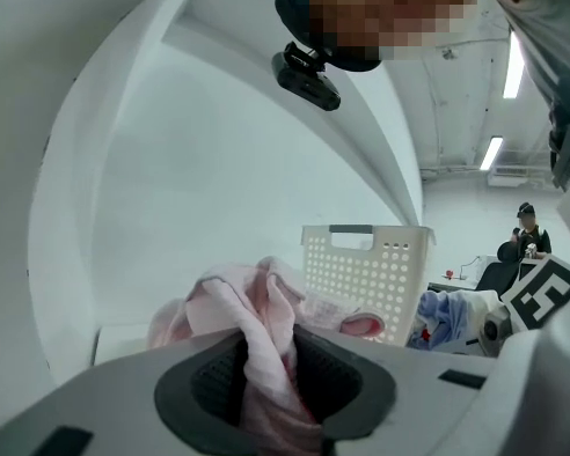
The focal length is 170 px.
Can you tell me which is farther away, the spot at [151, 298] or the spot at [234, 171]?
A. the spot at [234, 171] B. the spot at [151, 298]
A. the spot at [234, 171]

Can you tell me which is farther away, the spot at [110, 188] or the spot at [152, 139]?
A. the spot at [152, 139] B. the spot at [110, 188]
A. the spot at [152, 139]

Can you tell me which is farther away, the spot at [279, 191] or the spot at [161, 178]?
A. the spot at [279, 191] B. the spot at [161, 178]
A. the spot at [279, 191]

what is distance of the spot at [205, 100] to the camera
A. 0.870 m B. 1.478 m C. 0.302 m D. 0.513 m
C. 0.302 m

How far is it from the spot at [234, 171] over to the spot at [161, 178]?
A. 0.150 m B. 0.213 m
A. 0.150 m

